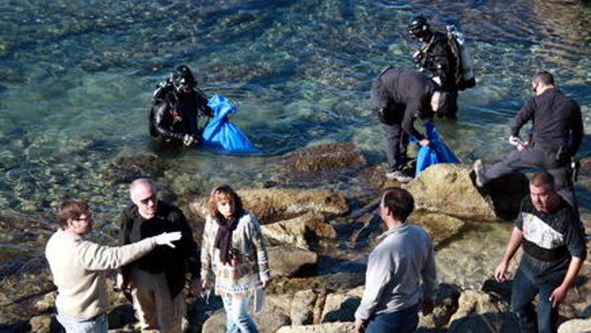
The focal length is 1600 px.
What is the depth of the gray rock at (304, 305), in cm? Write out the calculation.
Endpoints: (304, 290), (299, 325)
Actual size ≈ 31.0 cm
Apparent size = √((304 - 299)² + (325 - 290)²) = 35 px
Depth = focal length · actual size / apparent size = 1600 · 31.0 / 35 = 1417.1 cm
